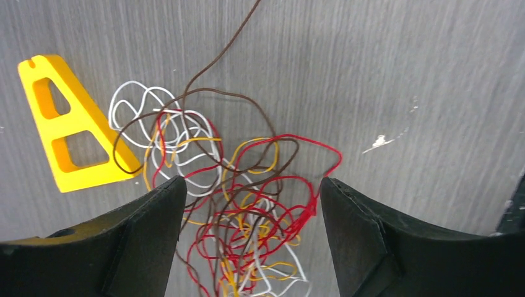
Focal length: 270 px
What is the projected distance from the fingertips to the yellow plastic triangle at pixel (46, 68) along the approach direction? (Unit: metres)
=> ~0.12 metres
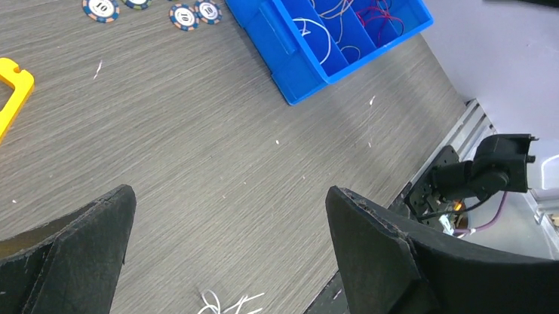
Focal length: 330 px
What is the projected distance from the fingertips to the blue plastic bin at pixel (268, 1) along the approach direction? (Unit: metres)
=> ~0.33 metres
